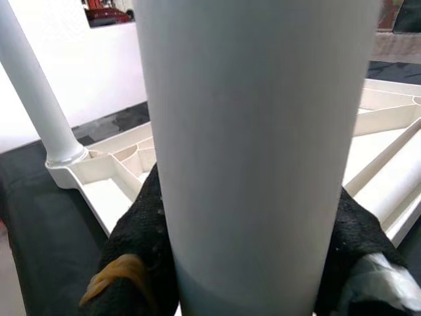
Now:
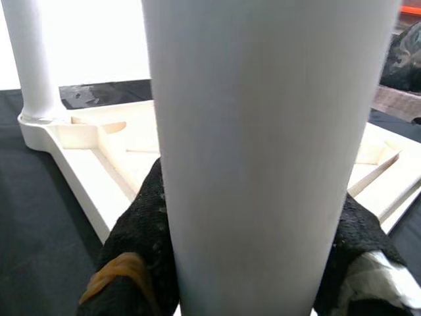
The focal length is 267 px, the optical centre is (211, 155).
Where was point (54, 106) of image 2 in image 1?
[72, 145]
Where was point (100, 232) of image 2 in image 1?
hidden
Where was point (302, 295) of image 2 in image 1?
on the gripper
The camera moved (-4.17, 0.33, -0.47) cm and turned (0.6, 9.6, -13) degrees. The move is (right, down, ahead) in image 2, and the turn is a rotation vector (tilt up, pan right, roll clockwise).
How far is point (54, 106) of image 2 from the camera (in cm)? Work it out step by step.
Match in image 1: (72, 145)
Lens distortion: small
With the camera's turn undone = (72, 145) rotated by (-0.6, -9.6, 13) degrees = (16, 107)
Disparity in x = 16 - 54 = -38 px
Pixels from centre = 16 - 211 = -195 px
Depth = (focal length · move right - pixels from centre · move ahead) / disparity = (267 · (-4.17) - (-195) · (-0.47)) / (-38) = (-1113.39 - 91.65) / (-38) = -1205.04 / (-38) = 31.7 cm
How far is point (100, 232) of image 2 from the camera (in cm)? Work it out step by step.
Match in image 1: hidden, so can't triangulate
Estimated depth ≈ 21.2 cm
